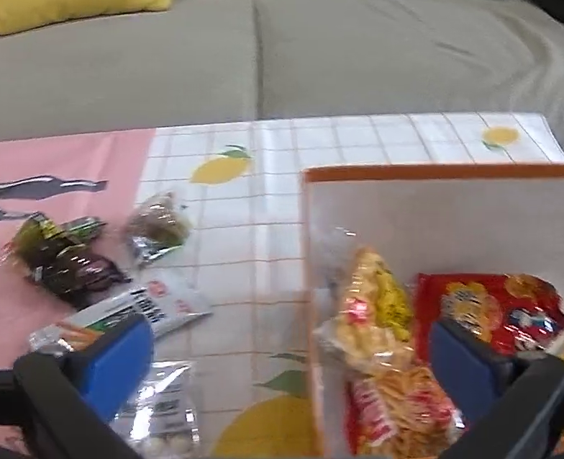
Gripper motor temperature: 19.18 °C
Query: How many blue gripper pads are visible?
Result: Two
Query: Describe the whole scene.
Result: A gripper with blue pads is held over a table with a pink and white covering decorated with lemons. Several small packets lie on the left, and an open box on the right holds colorful snack packets. A greyish-beige sofa is behind the table.
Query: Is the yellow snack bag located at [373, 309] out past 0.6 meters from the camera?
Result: no
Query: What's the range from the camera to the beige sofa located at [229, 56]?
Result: ~0.826 meters
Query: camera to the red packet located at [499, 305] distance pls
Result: ~0.365 meters
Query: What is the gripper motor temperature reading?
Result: 19.18 °C
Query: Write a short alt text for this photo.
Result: A gripper with blue pads reaches over a table with snack packets, some of them inside an open box.
